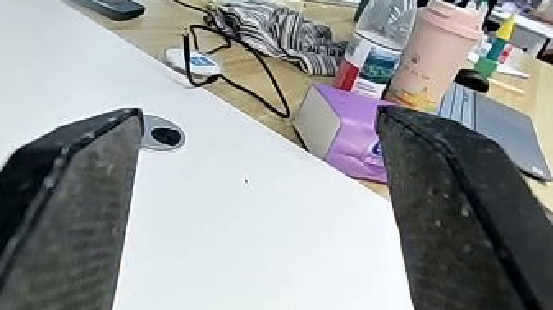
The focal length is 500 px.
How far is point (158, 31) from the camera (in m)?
0.704
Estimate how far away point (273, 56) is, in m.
0.769
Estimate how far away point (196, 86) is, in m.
0.560
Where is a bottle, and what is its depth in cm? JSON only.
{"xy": [389, 18], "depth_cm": 59.0}
